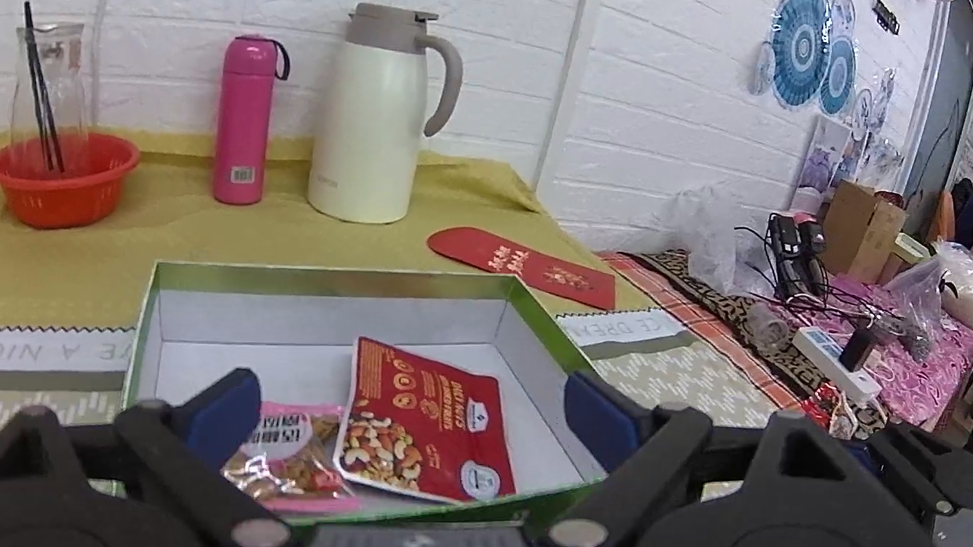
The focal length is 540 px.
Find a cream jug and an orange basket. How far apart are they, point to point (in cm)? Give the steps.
Cream jug: pixel (379, 118), depth ≈ 61.3 cm
Orange basket: pixel (67, 187), depth ≈ 44.0 cm
Offset in the image plane ≈ 30.7 cm
Depth offset = 61.3 − 44.0 = 17.3 cm
Total distance = √(offset in the image plane² + depth offset²) = √(30.7² + 17.3²) = 35.2 cm
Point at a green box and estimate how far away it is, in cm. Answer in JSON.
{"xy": [326, 280], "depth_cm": 38.6}
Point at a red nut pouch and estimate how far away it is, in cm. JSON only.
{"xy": [426, 427], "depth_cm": 32.3}
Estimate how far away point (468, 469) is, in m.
0.31
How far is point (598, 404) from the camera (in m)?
0.12
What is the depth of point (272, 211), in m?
0.63
